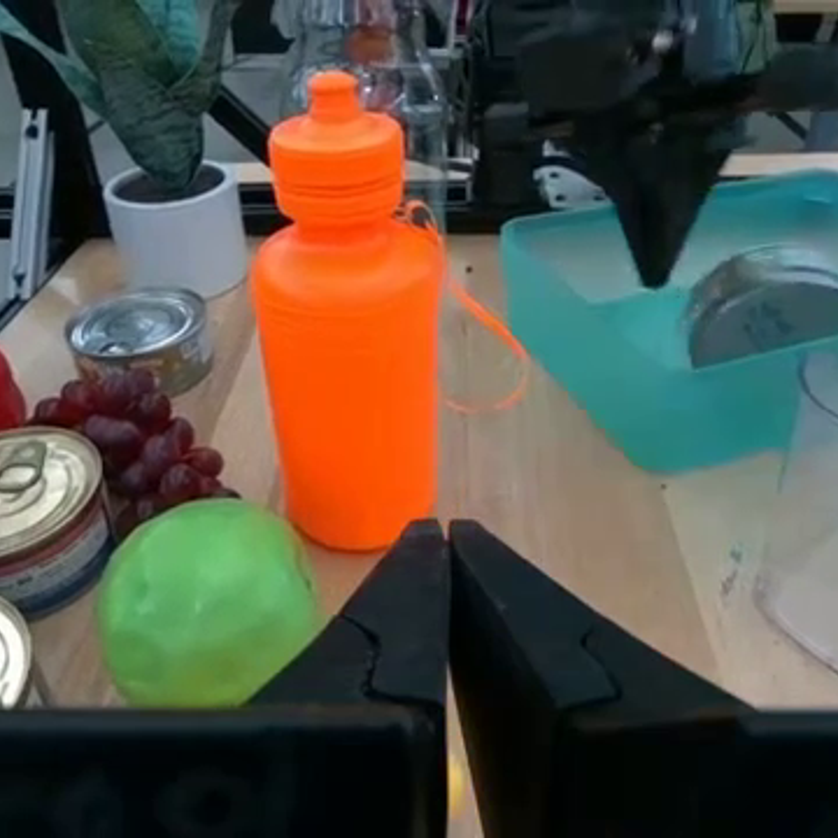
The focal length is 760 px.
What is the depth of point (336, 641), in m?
0.068
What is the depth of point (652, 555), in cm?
33.2
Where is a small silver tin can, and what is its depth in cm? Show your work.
Pixel: (143, 329)
Opposite edges: (68, 342), (208, 342)
Span in the image = 208 − 68 = 140 px
True span ≈ 8.0 cm
Depth = focal length × true span / span in the image = 760 × 8.0 / 140 = 43.4 cm
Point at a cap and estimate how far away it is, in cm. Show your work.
Pixel: (341, 143)
Opposite edges: (336, 70), (336, 219)
Span in the image = 219 − 70 = 149 px
True span ≈ 4.9 cm
Depth = focal length × true span / span in the image = 760 × 4.9 / 149 = 25.0 cm
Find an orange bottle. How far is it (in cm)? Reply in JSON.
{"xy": [350, 268], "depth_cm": 26.8}
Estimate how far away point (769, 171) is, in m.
0.681
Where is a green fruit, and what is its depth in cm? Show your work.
Pixel: (210, 618)
Opposite edges: (101, 631), (309, 580)
Span in the image = √((309 − 101)² + (631 − 580)²) = 214 px
True span ≈ 6.9 cm
Depth = focal length × true span / span in the image = 760 × 6.9 / 214 = 24.5 cm
